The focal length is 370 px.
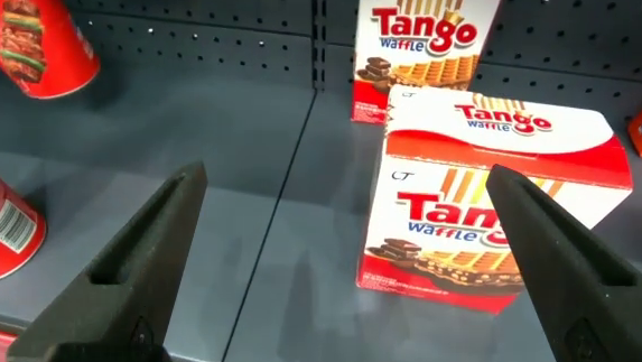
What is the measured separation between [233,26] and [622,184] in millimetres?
353

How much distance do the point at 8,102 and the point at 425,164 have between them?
18.76 inches

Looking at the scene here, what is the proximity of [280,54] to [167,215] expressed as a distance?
0.325 m

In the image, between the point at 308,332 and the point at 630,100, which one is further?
the point at 630,100

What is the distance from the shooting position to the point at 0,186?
25.0cm

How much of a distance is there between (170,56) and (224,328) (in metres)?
0.315

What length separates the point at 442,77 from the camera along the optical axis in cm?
31.2

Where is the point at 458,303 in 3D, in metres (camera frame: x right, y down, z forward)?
(0.094, 0.083, 0.243)

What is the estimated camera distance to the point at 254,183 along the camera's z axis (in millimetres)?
326

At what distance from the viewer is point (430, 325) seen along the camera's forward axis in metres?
0.242

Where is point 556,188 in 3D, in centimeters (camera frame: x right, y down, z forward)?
(9.9, 0.3, 14.9)

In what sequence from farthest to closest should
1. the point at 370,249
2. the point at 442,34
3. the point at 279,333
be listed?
the point at 442,34
the point at 279,333
the point at 370,249

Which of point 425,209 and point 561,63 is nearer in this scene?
point 425,209

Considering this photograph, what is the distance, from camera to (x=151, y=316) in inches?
3.20

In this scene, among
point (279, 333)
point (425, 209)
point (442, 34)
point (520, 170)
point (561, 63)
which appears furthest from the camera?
point (561, 63)

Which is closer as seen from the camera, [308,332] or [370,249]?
[370,249]

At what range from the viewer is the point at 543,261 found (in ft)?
0.292

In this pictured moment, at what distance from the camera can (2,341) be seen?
0.239 metres

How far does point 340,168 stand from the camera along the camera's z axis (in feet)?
1.100

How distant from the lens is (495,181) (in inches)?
4.53

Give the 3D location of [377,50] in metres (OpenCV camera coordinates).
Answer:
(0.048, -0.110, 0.307)

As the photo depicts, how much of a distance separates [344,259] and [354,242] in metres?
0.017

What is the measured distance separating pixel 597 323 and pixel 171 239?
0.321ft
